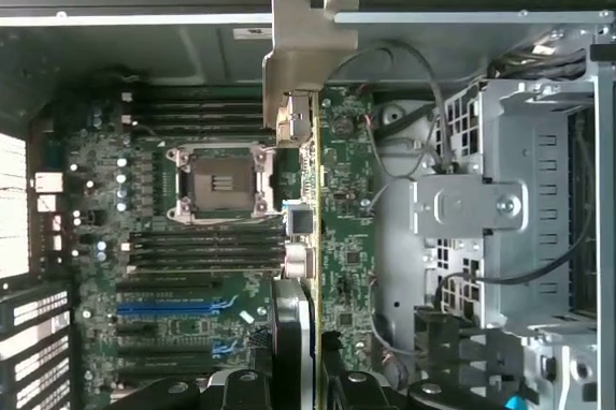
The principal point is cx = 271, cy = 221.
Operator: Identify the silver bracket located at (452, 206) and give its position relative to the camera as x, y, z in centimeters, using the axes x forward, y right, z down.
Robot: [32.1, 13.8, -1.2]
Operator: Tell me the x, y and z of the CPU socket as seen from the camera, in centimeters, with x forward, y right, z down.
Robot: [39.7, -4.5, -4.1]
